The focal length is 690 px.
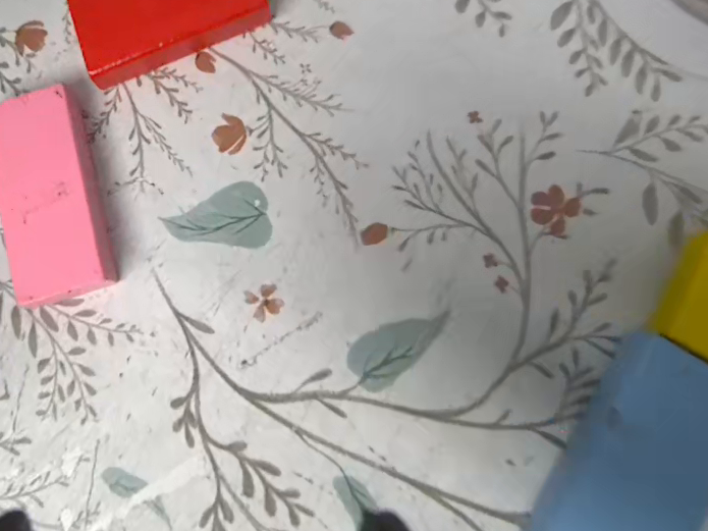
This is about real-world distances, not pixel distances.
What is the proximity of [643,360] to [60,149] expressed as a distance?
6.61 inches

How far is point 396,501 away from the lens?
0.206 metres

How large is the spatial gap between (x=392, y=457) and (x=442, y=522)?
0.020m

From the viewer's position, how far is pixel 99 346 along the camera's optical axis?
204 mm

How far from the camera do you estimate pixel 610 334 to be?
8.42 inches

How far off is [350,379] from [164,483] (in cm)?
6.1

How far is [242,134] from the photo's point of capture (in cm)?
21.2

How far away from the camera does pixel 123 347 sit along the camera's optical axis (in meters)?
0.204

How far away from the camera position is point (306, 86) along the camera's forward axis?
0.702ft

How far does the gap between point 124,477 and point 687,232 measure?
173 millimetres

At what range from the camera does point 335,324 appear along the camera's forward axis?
20.9 centimetres

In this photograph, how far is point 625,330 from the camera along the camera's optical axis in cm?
21.4

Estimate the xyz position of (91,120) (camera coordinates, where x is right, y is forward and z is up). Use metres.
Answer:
(-0.087, 0.209, 0.044)

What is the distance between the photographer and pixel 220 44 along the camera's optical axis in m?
0.213

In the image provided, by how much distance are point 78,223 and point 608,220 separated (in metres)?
0.153

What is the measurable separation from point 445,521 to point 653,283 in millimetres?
84

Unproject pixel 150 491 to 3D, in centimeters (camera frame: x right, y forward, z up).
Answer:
(-6.1, 20.2, -6.1)

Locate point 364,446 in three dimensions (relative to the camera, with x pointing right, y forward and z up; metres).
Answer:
(0.000, 0.207, -0.046)
